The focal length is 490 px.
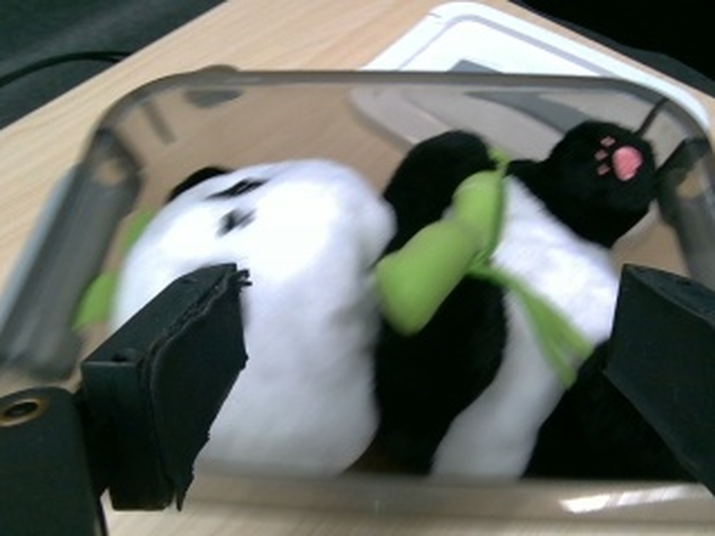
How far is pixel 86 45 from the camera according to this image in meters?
1.47

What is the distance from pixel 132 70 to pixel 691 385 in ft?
1.50

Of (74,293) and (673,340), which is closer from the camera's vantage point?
(673,340)

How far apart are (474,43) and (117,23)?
59.10 inches

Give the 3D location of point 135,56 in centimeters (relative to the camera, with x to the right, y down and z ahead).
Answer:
(-19.0, -18.1, 42.5)

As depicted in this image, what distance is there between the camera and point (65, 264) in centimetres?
19.2

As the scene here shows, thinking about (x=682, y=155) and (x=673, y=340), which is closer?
(x=673, y=340)

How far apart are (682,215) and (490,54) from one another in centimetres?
25.9

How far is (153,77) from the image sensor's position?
1.346 ft

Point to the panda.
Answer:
[293, 293]

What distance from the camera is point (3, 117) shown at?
133.1cm

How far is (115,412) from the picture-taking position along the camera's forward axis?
0.07 meters

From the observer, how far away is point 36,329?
0.18 metres

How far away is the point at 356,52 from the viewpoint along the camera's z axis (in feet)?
1.34

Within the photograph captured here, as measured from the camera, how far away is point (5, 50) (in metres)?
1.48

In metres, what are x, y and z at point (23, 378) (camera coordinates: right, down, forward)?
(-0.116, 0.038, 0.174)

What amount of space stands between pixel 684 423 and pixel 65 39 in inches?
72.19
